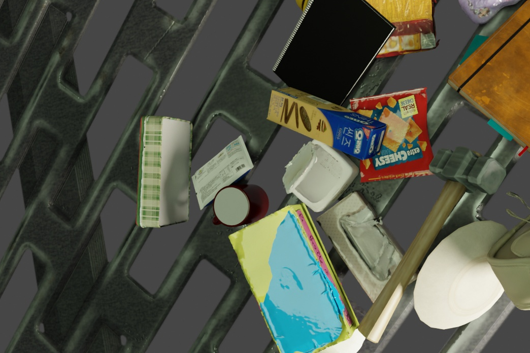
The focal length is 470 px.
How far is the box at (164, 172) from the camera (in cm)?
87.8
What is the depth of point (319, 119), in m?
0.760
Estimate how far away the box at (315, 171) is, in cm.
78.3
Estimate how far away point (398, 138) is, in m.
0.766
